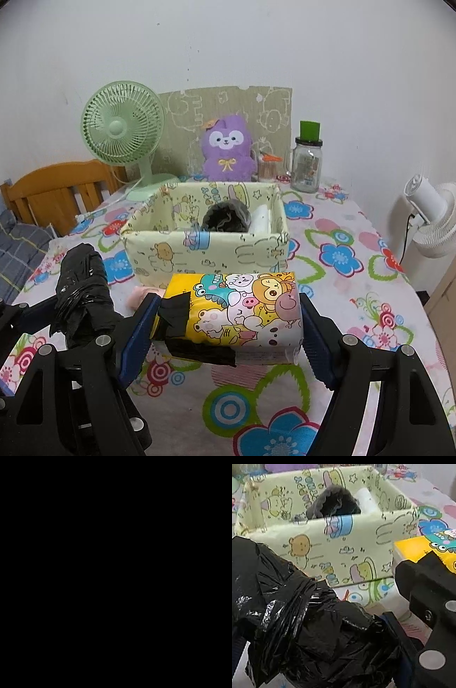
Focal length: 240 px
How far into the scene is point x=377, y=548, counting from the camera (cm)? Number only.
25.4
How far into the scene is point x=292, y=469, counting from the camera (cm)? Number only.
48.5
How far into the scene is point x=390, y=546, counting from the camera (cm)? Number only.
25.9
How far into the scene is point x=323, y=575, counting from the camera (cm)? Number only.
25.8
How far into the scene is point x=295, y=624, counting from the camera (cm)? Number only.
9.1
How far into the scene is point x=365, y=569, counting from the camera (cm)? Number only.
27.3
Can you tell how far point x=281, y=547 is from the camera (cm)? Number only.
21.1
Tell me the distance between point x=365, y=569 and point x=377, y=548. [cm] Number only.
3.2
